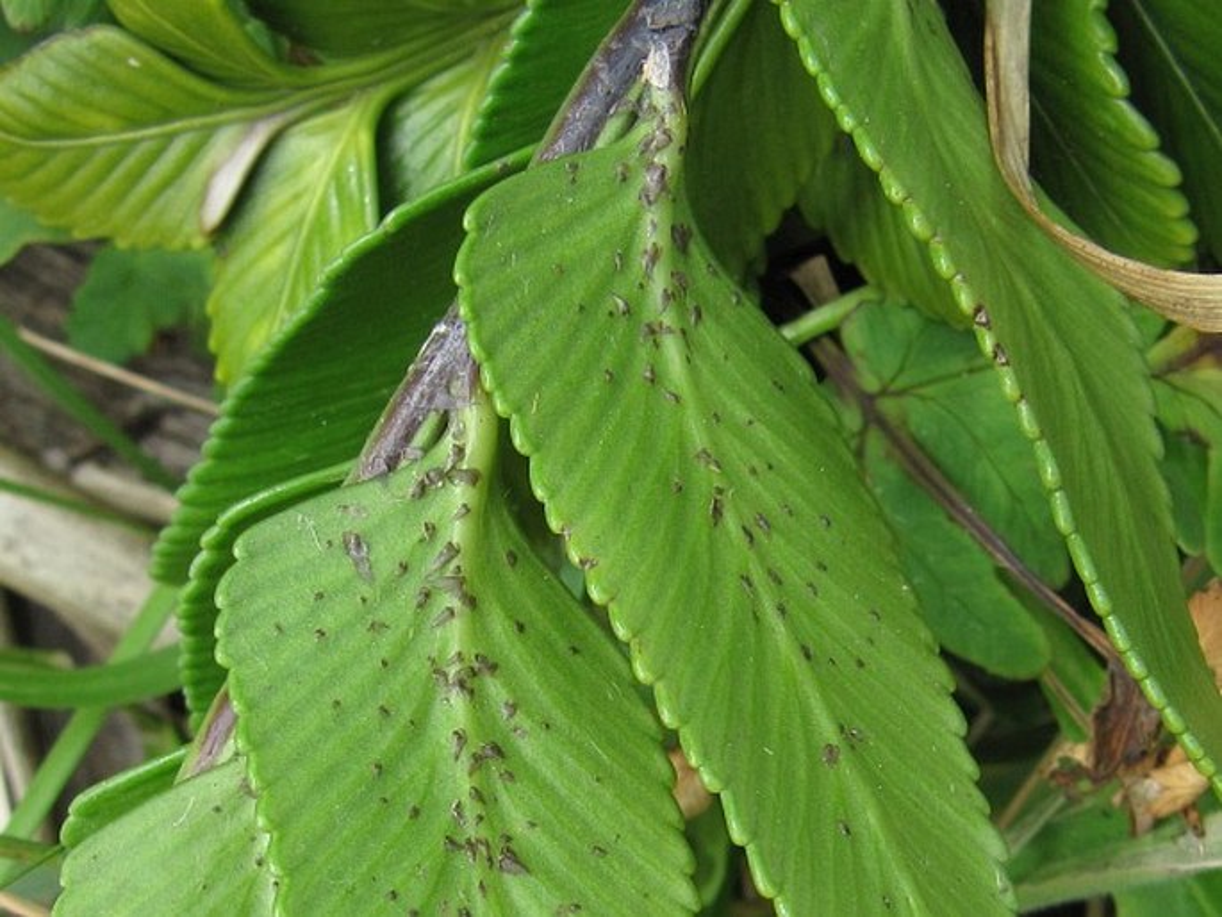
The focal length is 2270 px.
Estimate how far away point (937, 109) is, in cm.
14.3
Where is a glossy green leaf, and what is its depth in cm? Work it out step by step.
Pixel: (441, 707)
Edges: (298, 507), (587, 910)
Size in pixels = √((587 − 298)² + (910 − 507)²) = 496 px
Actual size ≈ 3.0 cm
Distance from the camera = focal length × actual size / size in pixels = 2270 × 3.0 / 496 = 13.7 cm
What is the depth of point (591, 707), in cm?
14.1
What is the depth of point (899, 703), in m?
0.141
